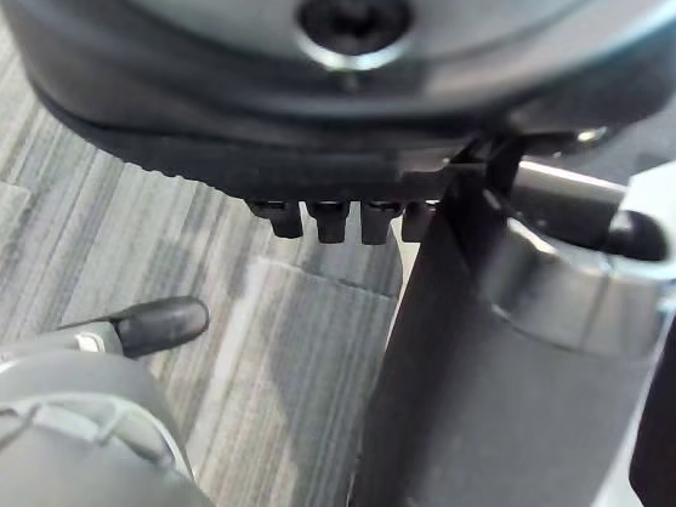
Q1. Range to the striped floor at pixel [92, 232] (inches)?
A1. 20.0 inches

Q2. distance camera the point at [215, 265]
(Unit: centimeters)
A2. 53.7 centimeters

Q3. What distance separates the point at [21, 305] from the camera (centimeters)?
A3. 48.7 centimeters

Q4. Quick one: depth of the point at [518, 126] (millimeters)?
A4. 50 millimeters

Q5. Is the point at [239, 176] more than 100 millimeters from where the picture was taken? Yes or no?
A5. no

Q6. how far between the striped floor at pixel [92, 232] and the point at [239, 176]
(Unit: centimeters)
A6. 53.9 centimeters

